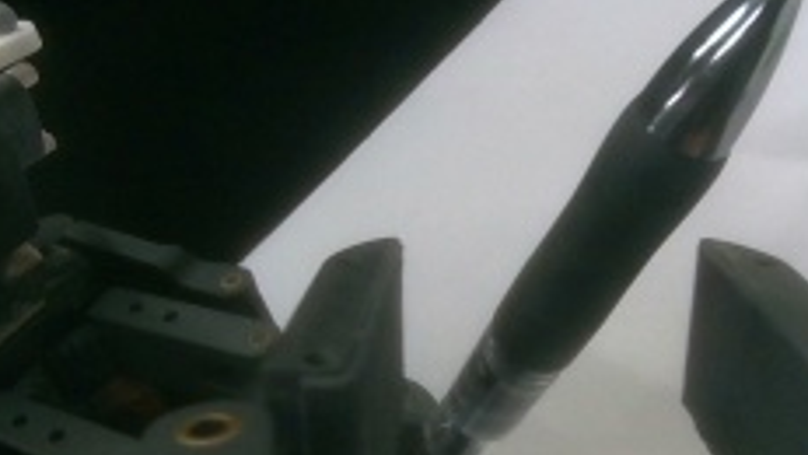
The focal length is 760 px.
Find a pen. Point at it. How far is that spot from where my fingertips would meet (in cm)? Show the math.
Where the fingertips would meet: pixel (538, 289), depth: about 11.2 cm
Pen: pixel (655, 166), depth: about 7.9 cm
Ahead = object depth - fingertip depth = 7.9 - 11.2 = -3.3 cm
Right of the fingertips: about 1.0 cm
Down from the fingertips: about -1.5 cm
Straight-line distance = sqrt(ahead^2 + right^2 + down^2) = sqrt((-3.3)^2 + 1.0^2 + (-1.5)^2) = 3.8 cm
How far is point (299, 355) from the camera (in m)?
0.074
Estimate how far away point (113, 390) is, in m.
0.178
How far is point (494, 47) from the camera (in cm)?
52.2
